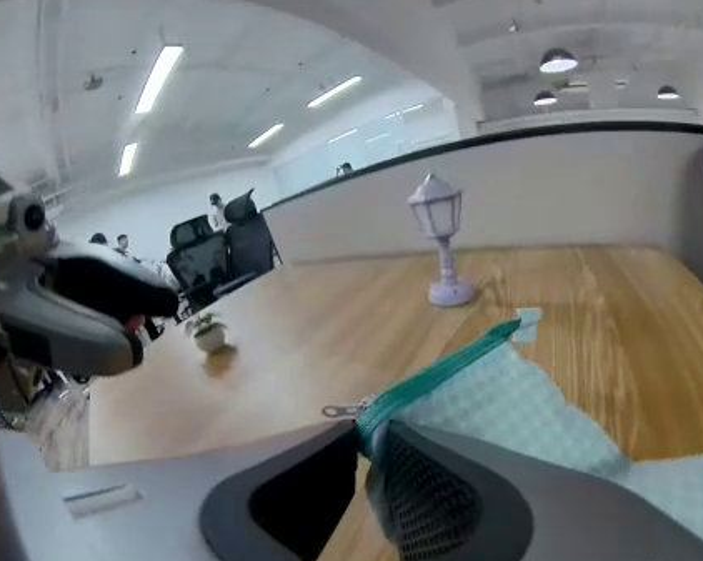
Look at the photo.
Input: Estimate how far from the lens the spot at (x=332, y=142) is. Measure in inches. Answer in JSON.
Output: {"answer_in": 216}
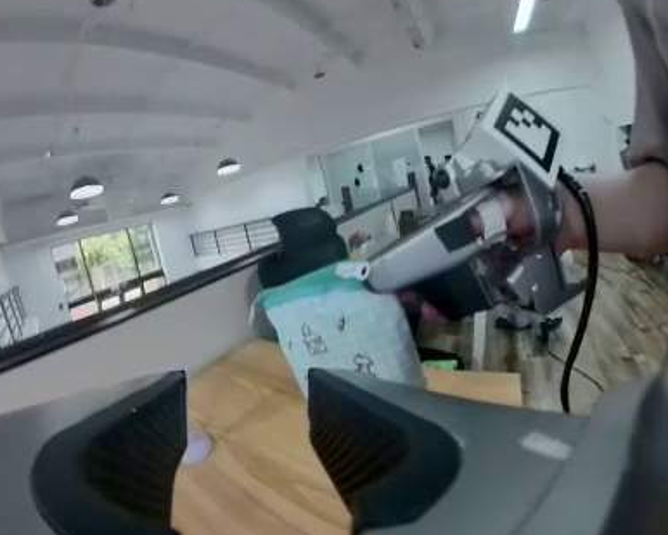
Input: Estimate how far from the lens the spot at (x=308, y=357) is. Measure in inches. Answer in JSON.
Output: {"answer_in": 8}
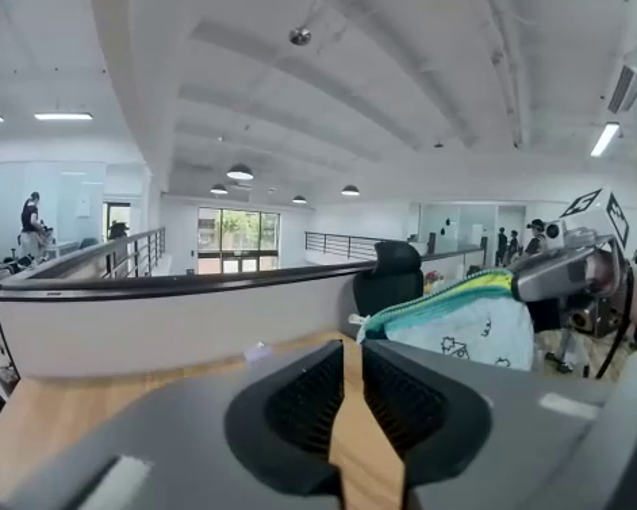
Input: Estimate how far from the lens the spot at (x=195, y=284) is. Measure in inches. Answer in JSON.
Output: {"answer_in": 25}
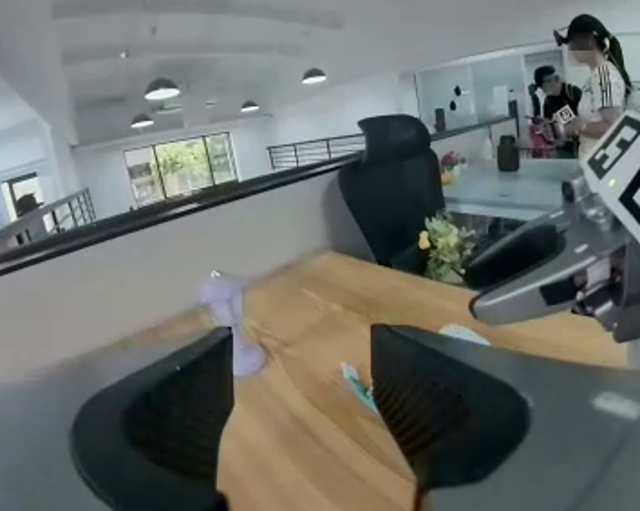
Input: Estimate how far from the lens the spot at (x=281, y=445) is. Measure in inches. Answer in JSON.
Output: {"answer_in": 14}
